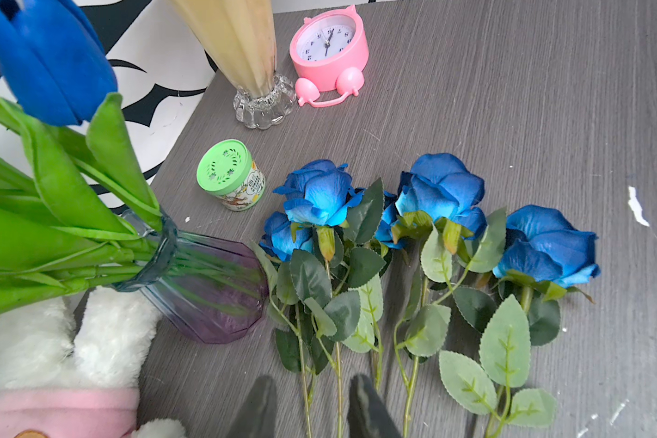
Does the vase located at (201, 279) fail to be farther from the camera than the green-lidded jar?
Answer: Yes
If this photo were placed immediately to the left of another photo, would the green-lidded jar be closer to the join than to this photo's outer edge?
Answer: No
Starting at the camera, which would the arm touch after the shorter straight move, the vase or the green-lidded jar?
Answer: The vase
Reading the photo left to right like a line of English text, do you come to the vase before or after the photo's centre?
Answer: Before
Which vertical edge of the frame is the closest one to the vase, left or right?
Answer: Left
